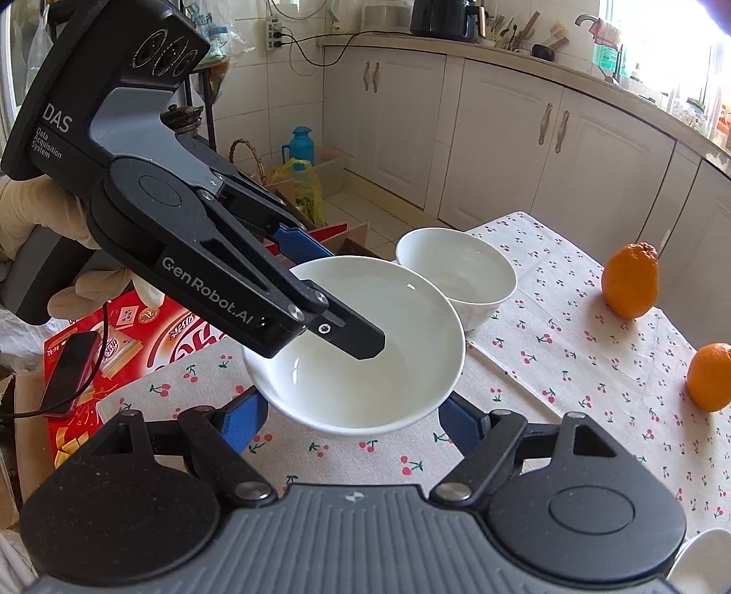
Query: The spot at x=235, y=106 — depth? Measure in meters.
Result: The spot at x=235, y=106 appears at a camera distance of 1.330 m.
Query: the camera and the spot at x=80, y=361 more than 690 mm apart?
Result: No
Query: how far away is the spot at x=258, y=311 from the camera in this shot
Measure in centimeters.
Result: Seen from the camera, the spot at x=258, y=311 lies at a depth of 9.8 cm.
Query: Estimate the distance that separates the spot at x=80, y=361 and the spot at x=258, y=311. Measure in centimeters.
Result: The distance of the spot at x=80, y=361 from the spot at x=258, y=311 is about 49.5 cm.
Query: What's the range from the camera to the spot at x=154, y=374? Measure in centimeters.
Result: The spot at x=154, y=374 appears at a camera distance of 24.3 cm.
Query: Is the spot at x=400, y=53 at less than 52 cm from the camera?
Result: No
